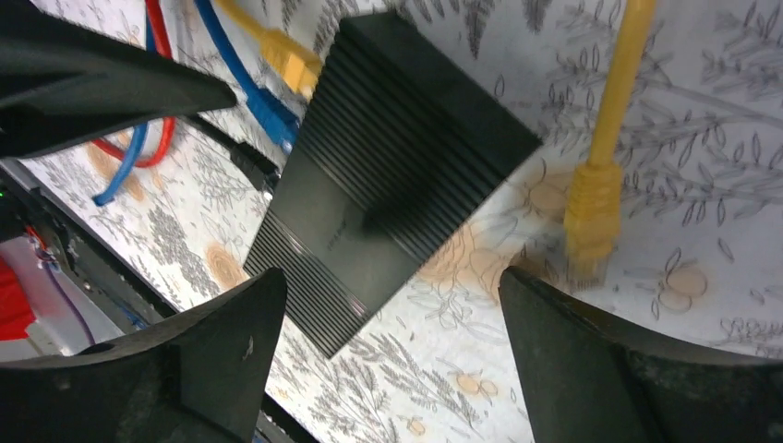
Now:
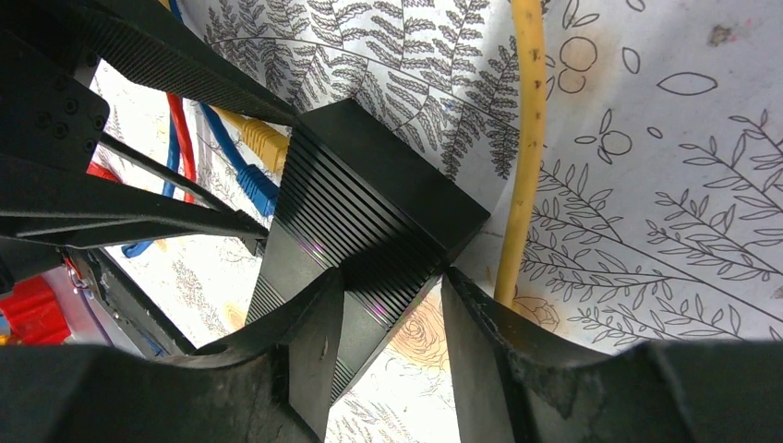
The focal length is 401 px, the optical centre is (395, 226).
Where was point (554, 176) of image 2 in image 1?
[595, 18]
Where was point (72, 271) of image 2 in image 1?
[36, 242]
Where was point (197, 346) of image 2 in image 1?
[178, 307]
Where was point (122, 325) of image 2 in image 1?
[94, 297]
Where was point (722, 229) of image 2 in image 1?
out of view
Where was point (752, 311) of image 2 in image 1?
out of view
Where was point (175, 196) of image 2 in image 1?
[153, 127]
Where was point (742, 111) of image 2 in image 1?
out of view
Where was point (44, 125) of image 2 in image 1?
out of view
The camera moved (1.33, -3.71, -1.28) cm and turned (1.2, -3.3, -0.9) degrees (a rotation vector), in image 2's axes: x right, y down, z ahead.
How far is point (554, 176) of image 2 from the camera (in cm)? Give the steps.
In image 1: (595, 18)
Lens distortion: small
With the camera's turn undone = (595, 18) rotated by (-1.2, 3.3, 0.9) degrees = (626, 26)
Shift in y = 26 - 176 = -150 px
Pixels from centre = 26 - 226 = -200 px
Depth = (focal length * move down - pixels from centre * move ahead) / shift = (401 * (-3.71) - (-200) * (-1.28)) / (-150) = (-1487.71 - 256) / (-150) = -1743.71 / (-150) = 11.6 cm
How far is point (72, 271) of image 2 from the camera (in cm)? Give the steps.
In image 1: (36, 242)
Lens distortion: small
With the camera's turn undone = (36, 242) rotated by (-1.2, 3.3, 0.9) degrees = (75, 244)
Shift in y = 244 - 271 = -27 px
Pixels from centre = 244 - 226 = 18 px
Depth = (focal length * move down - pixels from centre * move ahead) / shift = (401 * (-3.71) - 18 * (-1.28)) / (-27) = (-1487.71 - (-23.04)) / (-27) = -1464.67 / (-27) = 54.2 cm
